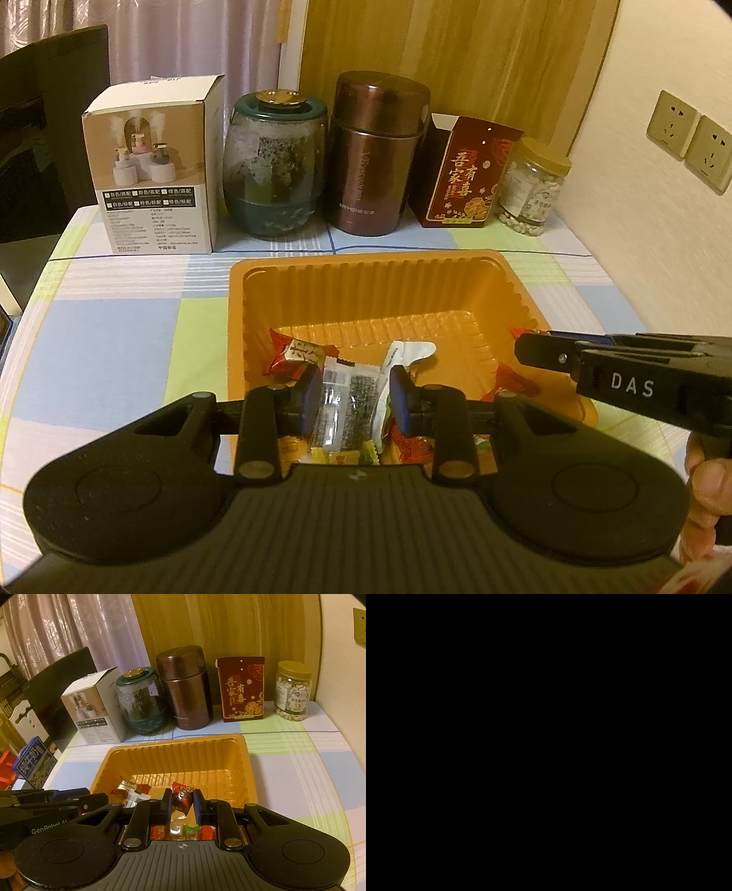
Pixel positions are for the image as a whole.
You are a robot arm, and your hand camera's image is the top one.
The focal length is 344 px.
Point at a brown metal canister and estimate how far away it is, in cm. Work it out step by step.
Pixel: (375, 156)
Edges: (329, 148), (412, 160)
Apparent size = √((412 − 329)² + (160 − 148)²) = 84 px
Real size ≈ 9.8 cm
Distance = focal length × real size / apparent size = 344 × 9.8 / 84 = 40.1 cm
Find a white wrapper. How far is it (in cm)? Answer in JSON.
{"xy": [409, 354], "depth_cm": 28.3}
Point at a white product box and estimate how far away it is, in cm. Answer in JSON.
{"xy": [158, 174], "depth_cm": 28.3}
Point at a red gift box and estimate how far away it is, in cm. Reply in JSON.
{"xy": [466, 176], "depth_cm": 41.6}
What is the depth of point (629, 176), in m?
0.410
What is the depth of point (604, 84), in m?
0.405
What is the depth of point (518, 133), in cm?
37.4
